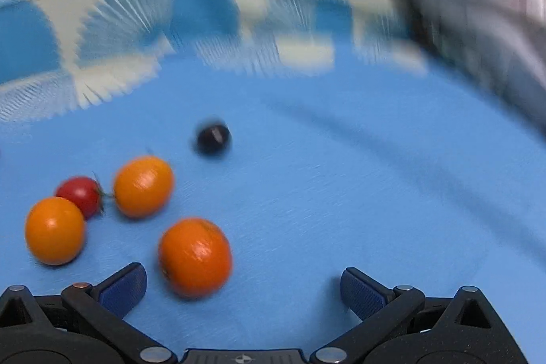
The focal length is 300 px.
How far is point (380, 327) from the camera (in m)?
0.065
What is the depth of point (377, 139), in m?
0.251
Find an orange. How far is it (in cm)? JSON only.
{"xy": [194, 251], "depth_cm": 12.1}
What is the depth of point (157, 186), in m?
0.168
